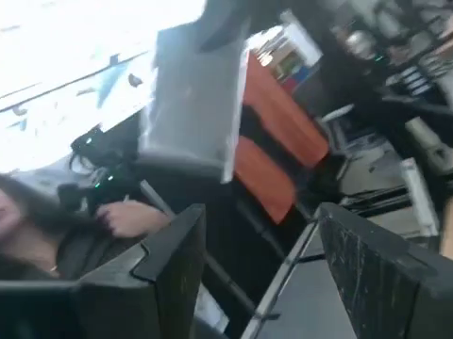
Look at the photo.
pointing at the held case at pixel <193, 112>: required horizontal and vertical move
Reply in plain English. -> 43 mm to the left and 10 mm up.
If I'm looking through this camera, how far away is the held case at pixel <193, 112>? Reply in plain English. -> Looks like 267 mm.
